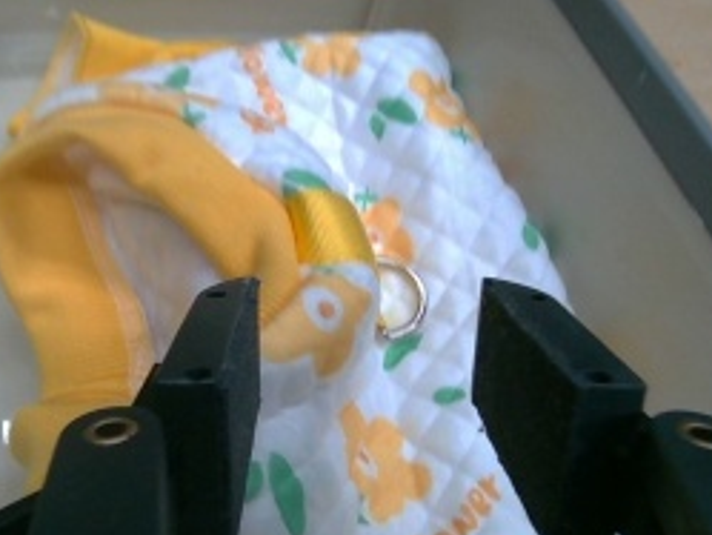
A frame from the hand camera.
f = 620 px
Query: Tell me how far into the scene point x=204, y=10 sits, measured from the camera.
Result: About 9.4 in.
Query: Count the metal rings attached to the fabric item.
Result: one
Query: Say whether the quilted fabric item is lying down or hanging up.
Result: lying down
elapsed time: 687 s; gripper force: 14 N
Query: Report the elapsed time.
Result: 687 s
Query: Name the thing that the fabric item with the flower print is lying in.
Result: a grey bin
